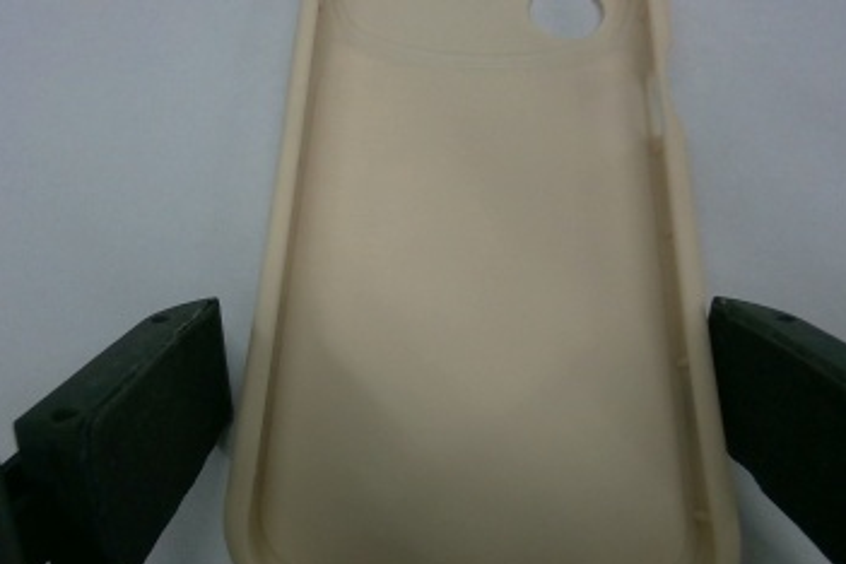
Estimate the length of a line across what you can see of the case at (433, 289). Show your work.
Actual span: about 7.4 cm
Edges: (261, 289), (700, 289)
Span in pixels = 700 - 261 = 439 px
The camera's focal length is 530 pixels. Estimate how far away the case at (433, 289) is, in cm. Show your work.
Distance = focal length * actual span / span in pixels = 530 * 7.4 / 439 = 8.9 cm
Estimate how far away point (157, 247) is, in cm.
10.9
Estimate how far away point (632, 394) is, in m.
0.086
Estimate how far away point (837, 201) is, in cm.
11.0
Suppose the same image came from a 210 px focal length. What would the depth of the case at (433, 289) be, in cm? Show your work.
Distance = focal length * actual span / span in pixels = 210 * 7.4 / 439 = 3.5 cm
